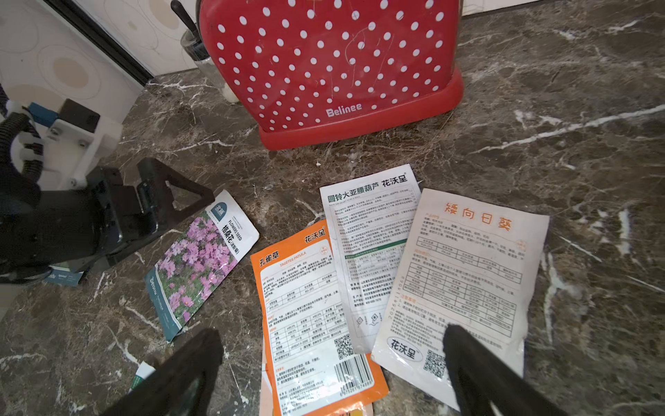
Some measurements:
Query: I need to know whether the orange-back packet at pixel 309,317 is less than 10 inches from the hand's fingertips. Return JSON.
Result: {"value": true}
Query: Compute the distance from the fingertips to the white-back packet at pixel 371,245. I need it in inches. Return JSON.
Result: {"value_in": 7}
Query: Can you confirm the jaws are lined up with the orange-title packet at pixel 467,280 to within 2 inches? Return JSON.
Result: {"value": false}
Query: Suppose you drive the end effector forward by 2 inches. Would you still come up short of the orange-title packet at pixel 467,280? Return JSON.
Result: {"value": true}
